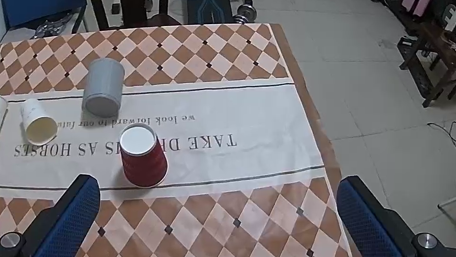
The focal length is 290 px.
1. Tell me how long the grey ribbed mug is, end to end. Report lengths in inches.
4.8in
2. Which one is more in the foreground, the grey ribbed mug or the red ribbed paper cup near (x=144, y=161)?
The red ribbed paper cup
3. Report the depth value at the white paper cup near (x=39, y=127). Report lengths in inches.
20.4in
